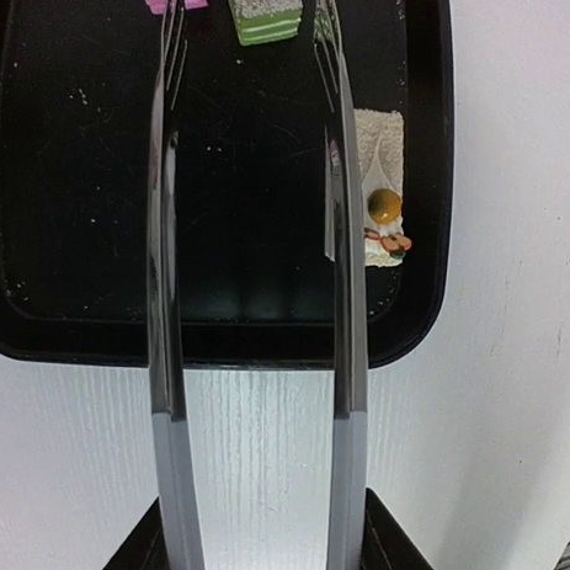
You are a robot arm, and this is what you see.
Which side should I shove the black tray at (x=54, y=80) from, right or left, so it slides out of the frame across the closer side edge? Right.
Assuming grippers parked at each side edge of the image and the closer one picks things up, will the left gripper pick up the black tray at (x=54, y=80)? Yes.
